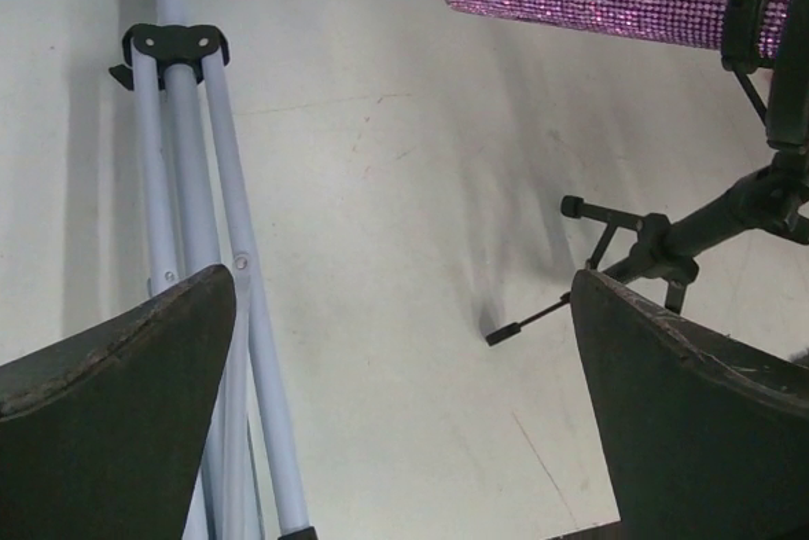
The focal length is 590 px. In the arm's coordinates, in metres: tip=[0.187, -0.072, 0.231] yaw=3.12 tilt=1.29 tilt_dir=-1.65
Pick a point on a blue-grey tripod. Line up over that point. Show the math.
Blue-grey tripod: pixel (183, 155)
Going straight down, the gripper lands at: (335, 387)
Gap right in the picture ≈ -0.097 m
Gap up in the picture ≈ 0.123 m
Picture right, in the arm's axes = (cos(yaw), sin(yaw)) = (cos(3.12), sin(3.12)) = (-1.000, 0.022)
Picture up, in the arm's axes = (-sin(yaw), cos(yaw)) = (-0.022, -1.000)
Move = gap right × picture right + gap up × picture up = -0.097 × (-1.000, 0.022) + 0.123 × (-0.022, -1.000) = (0.094, -0.125) m
New position = tip + move = (0.187, -0.072) + (0.094, -0.125) = (0.281, -0.197) m
Length of the move = √(0.094² + (-0.125)²) = 0.156 m
Lined up already (within 0.02 m)? 0.156 ≥ 0.02, so no
